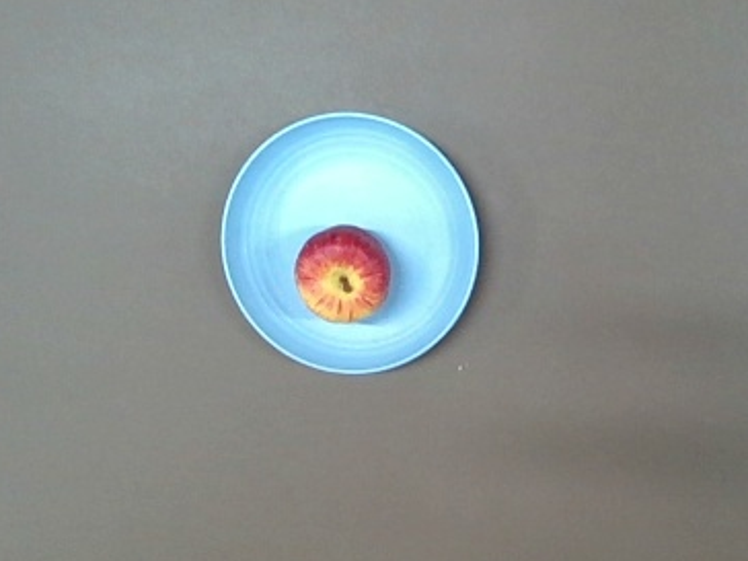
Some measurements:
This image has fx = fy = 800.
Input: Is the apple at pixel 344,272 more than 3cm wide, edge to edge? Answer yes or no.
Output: Yes
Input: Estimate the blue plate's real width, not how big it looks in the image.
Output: ~19.8cm
